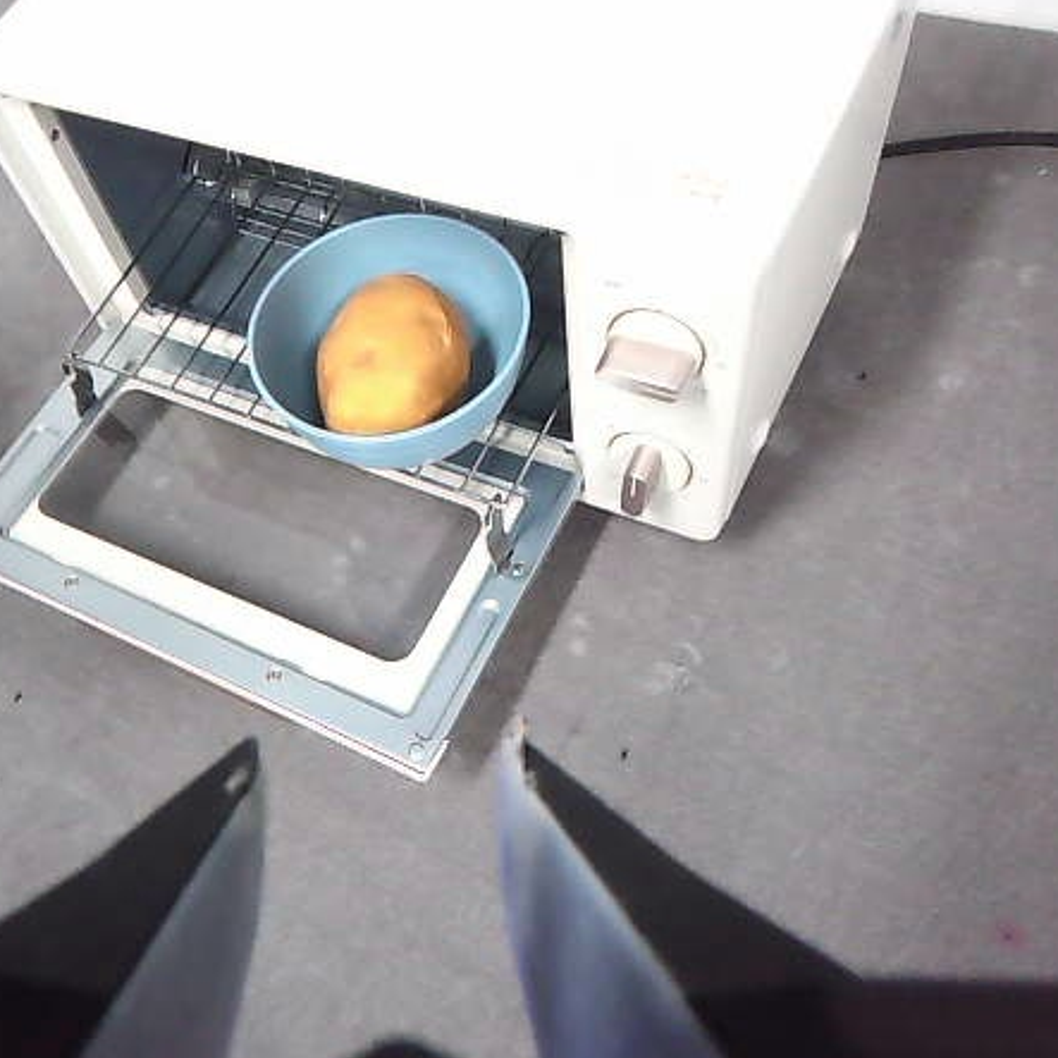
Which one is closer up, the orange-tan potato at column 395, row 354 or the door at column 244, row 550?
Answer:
the orange-tan potato
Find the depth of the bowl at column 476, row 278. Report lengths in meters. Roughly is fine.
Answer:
around 0.47 m
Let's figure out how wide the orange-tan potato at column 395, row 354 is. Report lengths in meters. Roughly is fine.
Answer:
around 0.07 m
